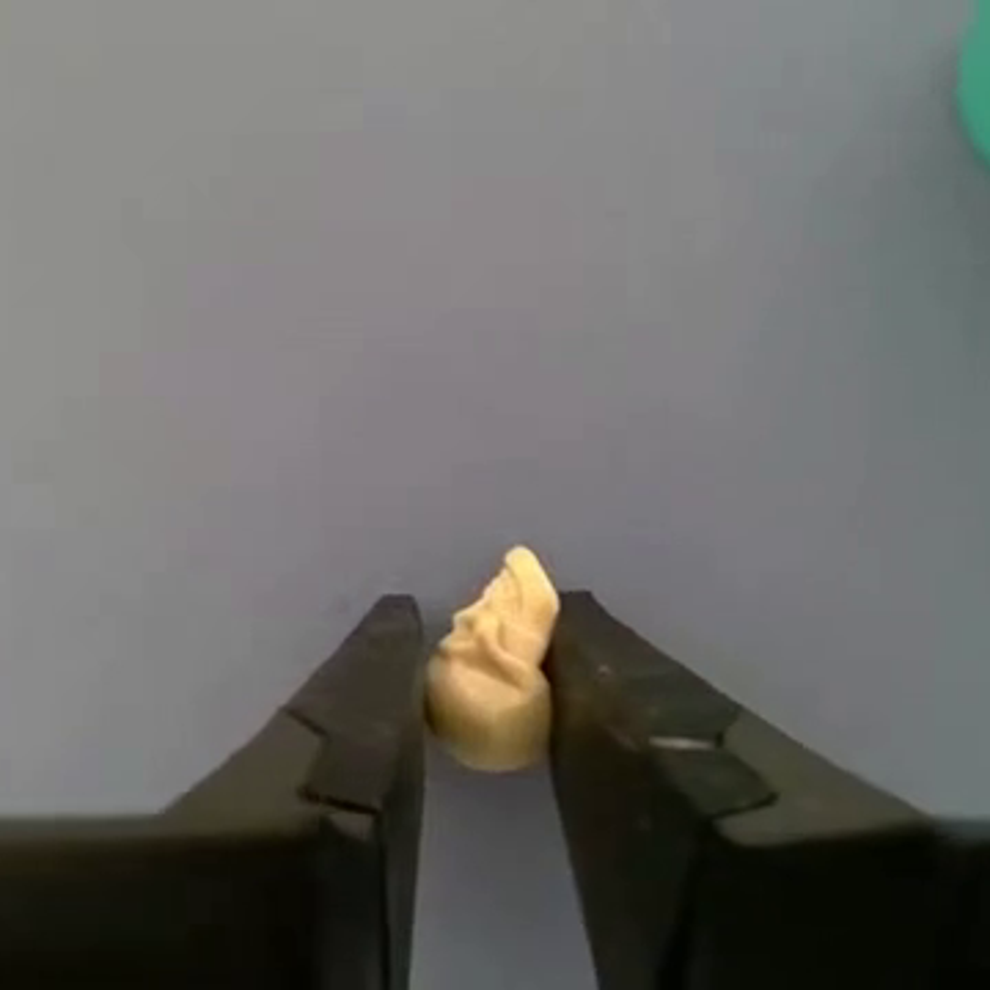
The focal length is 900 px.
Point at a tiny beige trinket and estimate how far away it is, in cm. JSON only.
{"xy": [490, 661], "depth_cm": 9.3}
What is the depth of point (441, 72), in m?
0.115
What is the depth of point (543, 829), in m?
0.100
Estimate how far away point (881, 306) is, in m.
0.108
